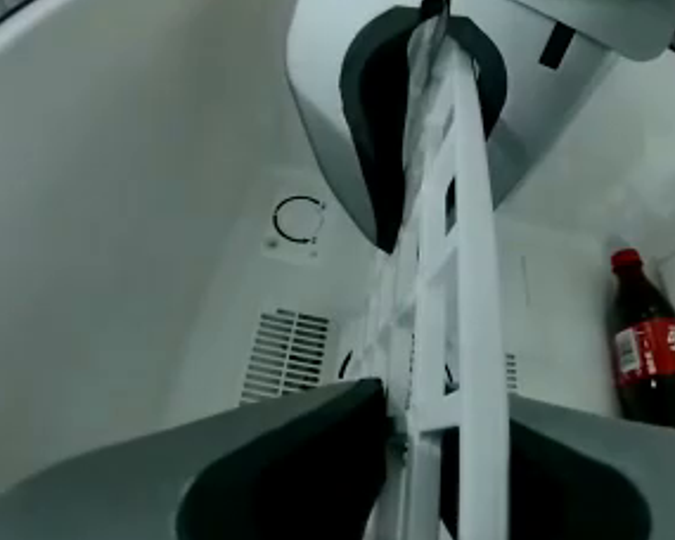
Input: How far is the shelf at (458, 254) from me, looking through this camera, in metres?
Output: 0.087 m.
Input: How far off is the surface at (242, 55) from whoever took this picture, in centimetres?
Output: 18.6 cm.
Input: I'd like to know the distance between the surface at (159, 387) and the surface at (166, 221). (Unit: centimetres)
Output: 9.8 cm.
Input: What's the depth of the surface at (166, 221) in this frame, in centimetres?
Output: 17.3 cm.
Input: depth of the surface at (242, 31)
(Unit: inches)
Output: 6.8 in.
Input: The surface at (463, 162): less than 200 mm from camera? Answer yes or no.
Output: Yes.
